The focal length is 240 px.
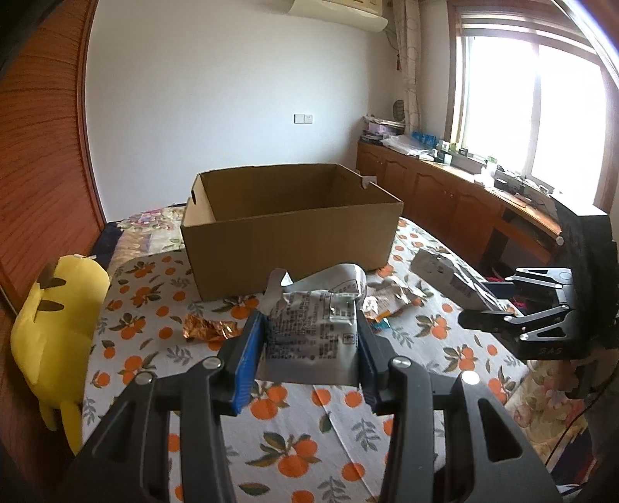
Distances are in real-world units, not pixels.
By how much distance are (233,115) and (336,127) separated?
962mm

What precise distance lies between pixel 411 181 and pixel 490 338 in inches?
65.04

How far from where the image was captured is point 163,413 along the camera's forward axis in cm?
5.8

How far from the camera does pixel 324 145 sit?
2081mm

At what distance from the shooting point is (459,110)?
1.429 meters

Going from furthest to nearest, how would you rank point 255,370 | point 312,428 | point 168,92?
1. point 168,92
2. point 312,428
3. point 255,370

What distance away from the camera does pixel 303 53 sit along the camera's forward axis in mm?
1496

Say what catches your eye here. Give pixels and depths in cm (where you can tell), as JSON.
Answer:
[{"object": "orange-print bedspread", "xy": [294, 437], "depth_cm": 17.5}, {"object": "silver snack packet", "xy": [313, 337], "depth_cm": 9.7}, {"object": "yellow plush toy", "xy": [58, 333]}, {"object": "open cardboard box", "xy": [294, 228], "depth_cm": 28.8}]

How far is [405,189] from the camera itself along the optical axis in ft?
5.764

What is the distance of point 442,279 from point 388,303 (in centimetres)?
13.1

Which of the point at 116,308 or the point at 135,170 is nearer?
the point at 116,308

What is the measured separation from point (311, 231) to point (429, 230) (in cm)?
160.1

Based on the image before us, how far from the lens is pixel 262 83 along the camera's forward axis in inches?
61.24

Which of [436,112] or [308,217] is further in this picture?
[436,112]

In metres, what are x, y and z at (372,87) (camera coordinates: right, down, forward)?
(0.647, -1.680, 1.860)

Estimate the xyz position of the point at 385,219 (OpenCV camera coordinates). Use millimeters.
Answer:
(116, -54, 335)

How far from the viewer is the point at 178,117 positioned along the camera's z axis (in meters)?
1.460

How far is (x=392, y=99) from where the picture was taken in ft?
6.562
